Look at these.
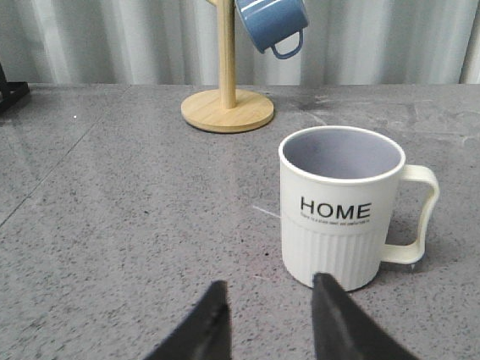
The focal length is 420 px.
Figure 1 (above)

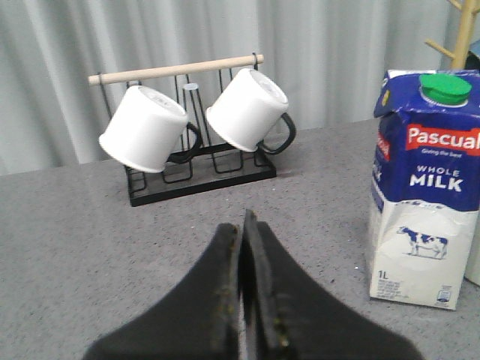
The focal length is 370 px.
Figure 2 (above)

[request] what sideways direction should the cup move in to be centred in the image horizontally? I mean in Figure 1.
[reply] Left
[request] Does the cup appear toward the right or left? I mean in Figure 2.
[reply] Left
